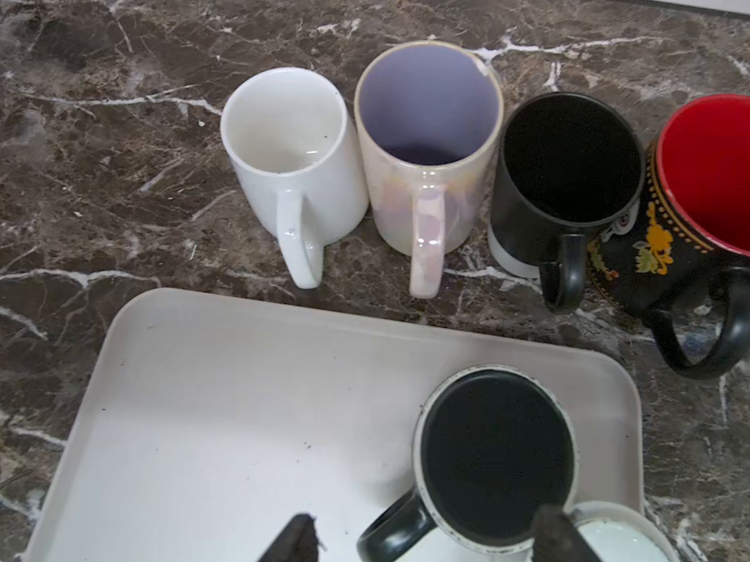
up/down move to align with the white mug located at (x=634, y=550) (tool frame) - Down: 10.0 centimeters.
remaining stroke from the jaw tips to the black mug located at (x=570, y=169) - 23.9 centimeters.
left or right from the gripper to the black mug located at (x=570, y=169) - Right.
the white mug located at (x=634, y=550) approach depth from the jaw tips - 5.9 centimeters.
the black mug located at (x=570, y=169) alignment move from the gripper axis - Right: 10.7 centimeters / up: 3.5 centimeters.
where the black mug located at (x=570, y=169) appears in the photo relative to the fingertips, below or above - Above.
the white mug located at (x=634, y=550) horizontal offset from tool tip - Right: 10.1 centimeters.
